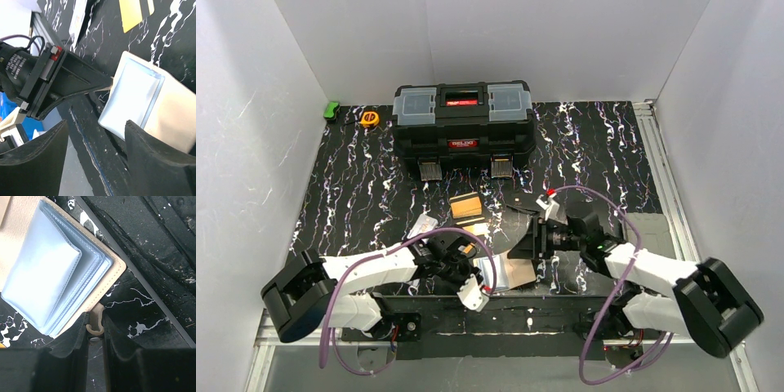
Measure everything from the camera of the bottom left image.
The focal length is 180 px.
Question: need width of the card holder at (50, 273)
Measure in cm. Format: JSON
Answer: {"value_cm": 7}

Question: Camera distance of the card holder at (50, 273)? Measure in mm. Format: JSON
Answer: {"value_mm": 135}

